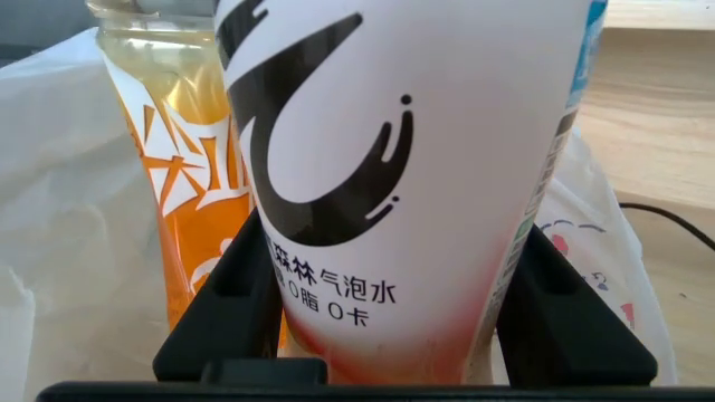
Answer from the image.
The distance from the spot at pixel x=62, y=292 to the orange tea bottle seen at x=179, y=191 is 8.7 cm.
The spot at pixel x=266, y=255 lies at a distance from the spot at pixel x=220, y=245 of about 5.8 cm.
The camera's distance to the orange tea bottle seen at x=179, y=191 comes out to 13.0 cm.
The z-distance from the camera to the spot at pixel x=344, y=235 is 6.4 cm.
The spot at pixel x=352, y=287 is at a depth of 6.9 cm.
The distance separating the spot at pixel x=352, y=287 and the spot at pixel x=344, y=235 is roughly 1.2 cm.
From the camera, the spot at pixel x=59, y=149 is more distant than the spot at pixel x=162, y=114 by 2.5 cm.
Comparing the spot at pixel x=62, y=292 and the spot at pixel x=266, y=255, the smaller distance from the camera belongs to the spot at pixel x=266, y=255.
